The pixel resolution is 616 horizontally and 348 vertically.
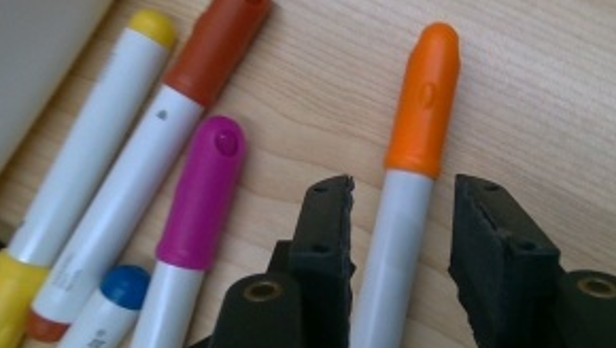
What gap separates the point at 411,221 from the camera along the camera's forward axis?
0.433 ft

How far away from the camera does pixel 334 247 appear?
0.07 metres

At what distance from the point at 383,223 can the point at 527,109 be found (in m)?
0.06

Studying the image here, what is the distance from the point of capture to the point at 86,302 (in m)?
0.15

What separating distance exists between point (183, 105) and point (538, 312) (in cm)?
11.9

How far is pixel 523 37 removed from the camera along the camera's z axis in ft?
0.47

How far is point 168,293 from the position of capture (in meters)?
0.14

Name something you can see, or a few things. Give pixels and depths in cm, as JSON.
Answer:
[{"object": "magenta-capped marker", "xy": [192, 204], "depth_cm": 14.3}, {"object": "orange-capped marker", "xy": [413, 181], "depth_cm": 13.2}]

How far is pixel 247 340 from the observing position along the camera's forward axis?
0.200 feet

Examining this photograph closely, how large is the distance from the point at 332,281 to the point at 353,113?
87mm

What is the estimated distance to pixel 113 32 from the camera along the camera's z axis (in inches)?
6.79

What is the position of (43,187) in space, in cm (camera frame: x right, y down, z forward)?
(-8.4, 0.4, 15.7)

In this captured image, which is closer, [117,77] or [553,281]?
[553,281]

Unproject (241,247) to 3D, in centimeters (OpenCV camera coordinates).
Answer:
(-2.1, 2.4, 15.3)

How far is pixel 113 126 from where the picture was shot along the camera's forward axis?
0.522 feet

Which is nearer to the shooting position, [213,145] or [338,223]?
[338,223]

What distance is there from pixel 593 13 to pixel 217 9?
120mm

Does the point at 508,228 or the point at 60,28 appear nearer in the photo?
the point at 508,228
